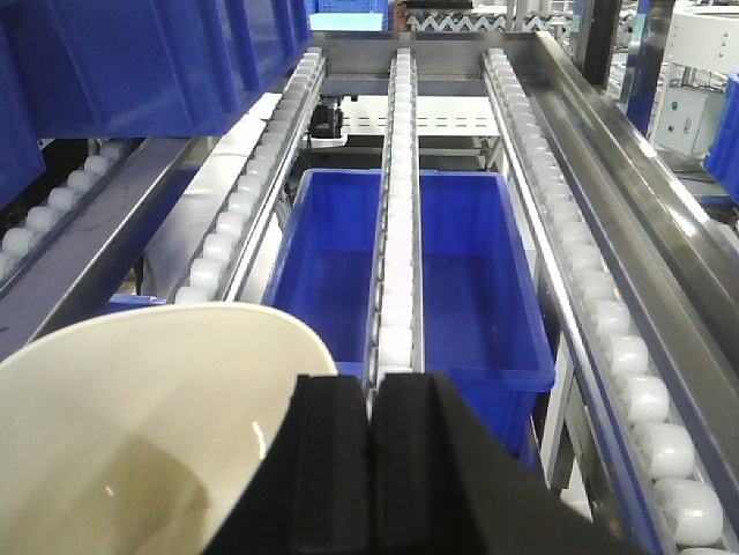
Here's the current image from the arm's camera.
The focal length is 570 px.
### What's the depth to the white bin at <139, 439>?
9.6 in

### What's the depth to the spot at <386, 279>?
17.2 in

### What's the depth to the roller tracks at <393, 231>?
19.3 in

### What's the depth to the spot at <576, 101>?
29.0 in

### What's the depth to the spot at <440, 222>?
40.2 in

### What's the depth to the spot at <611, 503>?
12.0 in

